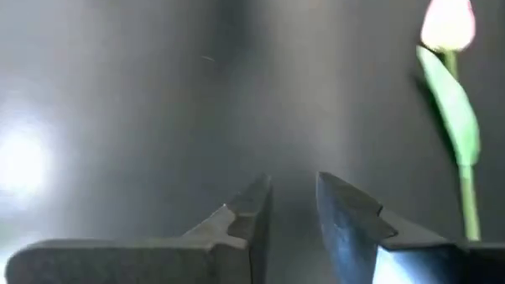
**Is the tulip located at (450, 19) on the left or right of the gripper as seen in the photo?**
In this image, the tulip located at (450, 19) sits on the gripper's right.

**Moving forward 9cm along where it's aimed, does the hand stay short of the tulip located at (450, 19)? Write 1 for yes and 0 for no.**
1

